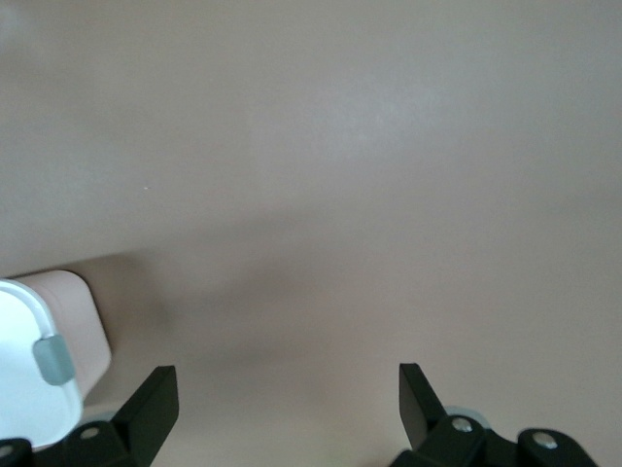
What's the camera's distance to point (x=295, y=72)? No need to be exact.
About 555 mm
Tell me the distance from the camera to point (x=486, y=102). No need to be exact.
About 560 mm
Locate the box with one point.
(x=38, y=370)
